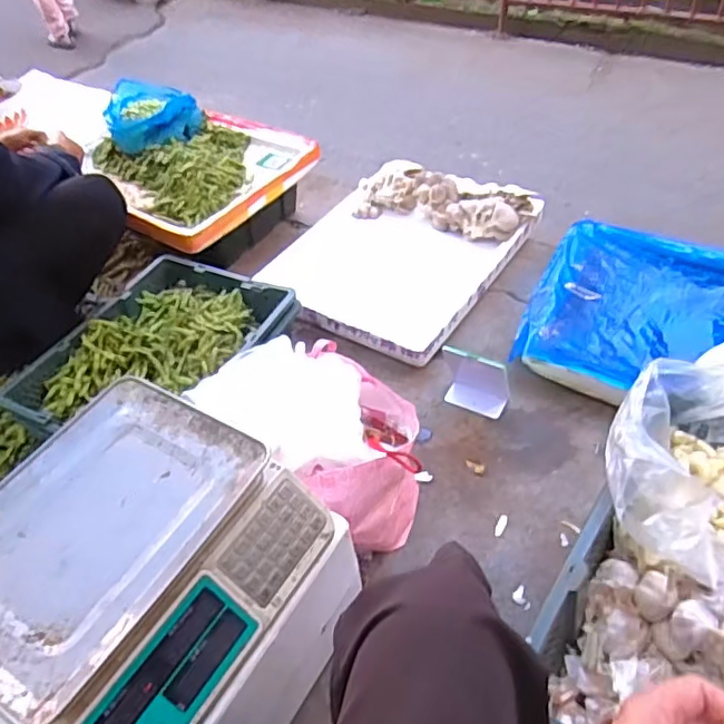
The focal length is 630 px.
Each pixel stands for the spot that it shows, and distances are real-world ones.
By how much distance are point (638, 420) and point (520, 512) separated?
1.150ft

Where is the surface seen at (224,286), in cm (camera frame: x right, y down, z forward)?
(-28.9, -15.8, 133.0)

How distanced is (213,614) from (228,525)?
87 mm

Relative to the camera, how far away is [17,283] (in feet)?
3.700

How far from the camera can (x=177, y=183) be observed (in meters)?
1.445

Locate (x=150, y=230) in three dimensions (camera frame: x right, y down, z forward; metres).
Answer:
(-0.454, -0.284, 1.362)

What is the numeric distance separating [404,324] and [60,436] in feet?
2.387

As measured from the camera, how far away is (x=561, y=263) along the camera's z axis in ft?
4.408

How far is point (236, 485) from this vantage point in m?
0.677

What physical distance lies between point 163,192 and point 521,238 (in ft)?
2.781

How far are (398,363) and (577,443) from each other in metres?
0.366

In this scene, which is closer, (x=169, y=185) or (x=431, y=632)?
(x=431, y=632)

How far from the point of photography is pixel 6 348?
118.0 centimetres

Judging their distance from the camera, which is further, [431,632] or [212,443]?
[212,443]

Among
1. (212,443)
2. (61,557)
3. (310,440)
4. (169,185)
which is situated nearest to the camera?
(61,557)

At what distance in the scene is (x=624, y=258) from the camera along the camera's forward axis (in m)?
1.368

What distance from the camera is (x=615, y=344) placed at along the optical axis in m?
1.232

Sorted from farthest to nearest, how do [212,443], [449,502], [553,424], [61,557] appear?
[553,424]
[449,502]
[212,443]
[61,557]

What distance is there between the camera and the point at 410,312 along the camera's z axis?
1321mm

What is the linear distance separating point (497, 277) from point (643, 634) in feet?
2.944

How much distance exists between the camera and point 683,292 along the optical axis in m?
1.321

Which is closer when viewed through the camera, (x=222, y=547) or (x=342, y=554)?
(x=222, y=547)

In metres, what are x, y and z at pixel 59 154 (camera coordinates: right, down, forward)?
(-0.588, -0.404, 1.232)
